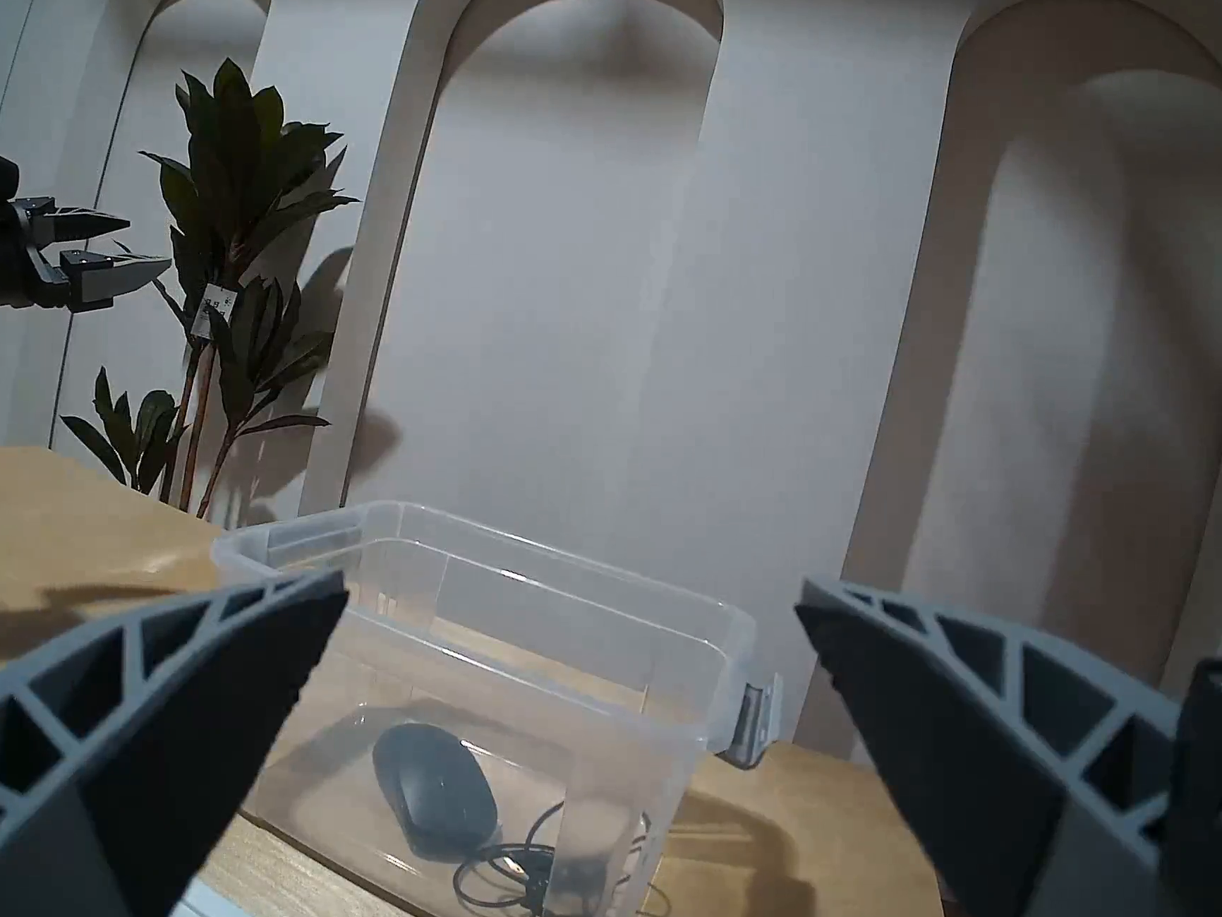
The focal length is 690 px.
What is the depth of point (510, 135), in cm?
181.3
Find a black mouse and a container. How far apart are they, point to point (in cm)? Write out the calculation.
Black mouse: pixel (434, 786), depth: about 31.3 cm
Container: pixel (597, 669), depth: about 46.6 cm
Gap across the image: about 8.3 cm
Depth gap = 46.6 - 31.3 = 15.3 cm
Total distance = sqrt(gap across the image^2 + depth gap^2) = sqrt(8.3^2 + 15.3^2) = 17.4 cm
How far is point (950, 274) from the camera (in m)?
1.500
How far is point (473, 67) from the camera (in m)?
1.857
